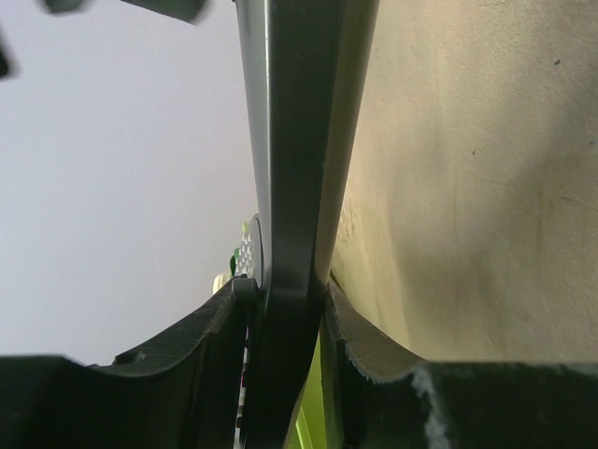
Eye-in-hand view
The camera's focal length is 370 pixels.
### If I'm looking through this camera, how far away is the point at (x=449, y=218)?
~16.6 cm

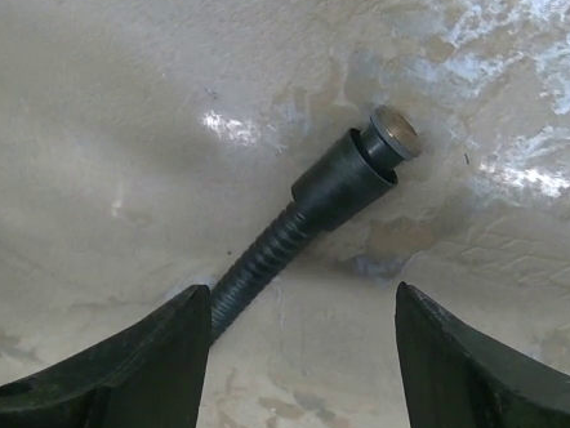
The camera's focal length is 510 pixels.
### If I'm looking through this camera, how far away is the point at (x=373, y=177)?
~14.1 cm

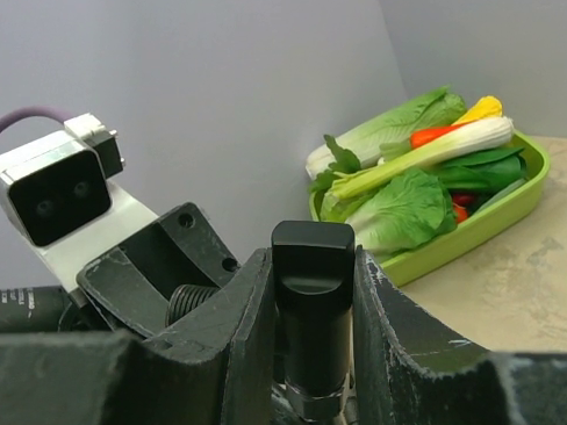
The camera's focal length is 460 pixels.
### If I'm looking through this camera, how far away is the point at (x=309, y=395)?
~16.1 cm

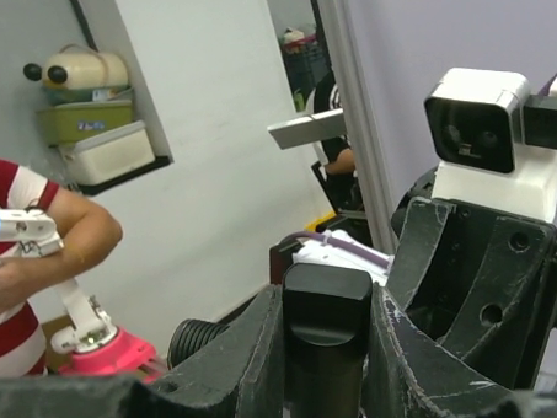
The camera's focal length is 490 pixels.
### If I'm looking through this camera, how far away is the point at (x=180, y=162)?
~248.7 cm

